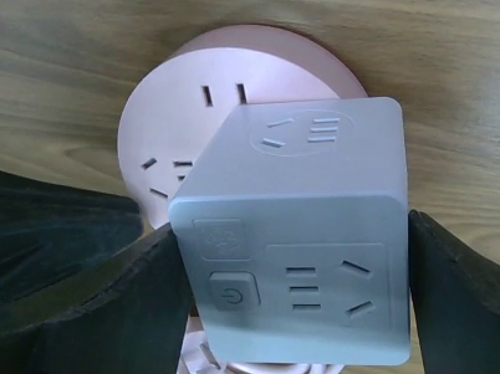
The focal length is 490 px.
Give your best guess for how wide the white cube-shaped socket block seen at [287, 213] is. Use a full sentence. The white cube-shaped socket block seen at [287, 213] has a width of 6 cm.
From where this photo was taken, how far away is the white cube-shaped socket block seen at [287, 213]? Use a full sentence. The white cube-shaped socket block seen at [287, 213] has a depth from the camera of 11 cm.
